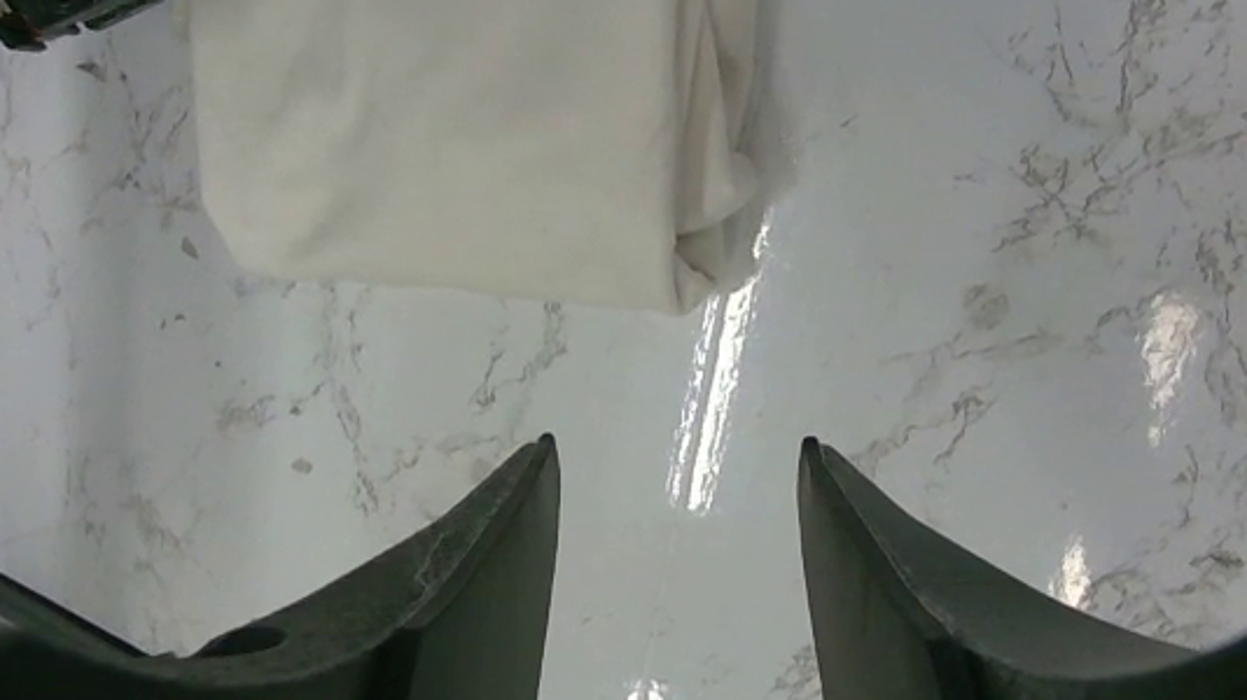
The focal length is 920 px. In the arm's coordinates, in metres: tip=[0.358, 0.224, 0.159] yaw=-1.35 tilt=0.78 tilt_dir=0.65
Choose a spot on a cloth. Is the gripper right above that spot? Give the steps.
Cloth: pixel (475, 80)
Spot straight below the gripper: (861, 331)
Offset right in the picture ≈ -0.107 m
Offset up in the picture ≈ 0.075 m
Picture right, in the arm's axes = (cos(yaw), sin(yaw)) = (cos(-1.35), sin(-1.35)) = (0.219, -0.976)
Picture up, in the arm's axes = (-sin(yaw), cos(yaw)) = (0.976, 0.219)
Move = offset right × picture right + offset up × picture up = -0.107 × (0.219, -0.976) + 0.075 × (0.976, 0.219) = (0.050, 0.121) m
Target = tip + move = (0.358, 0.224) + (0.050, 0.121) = (0.408, 0.345) m
Distance to move = √(0.050² + 0.121²) = 0.131 m
Lined up (within 0.02 m)? 0.131 ≥ 0.02, so no
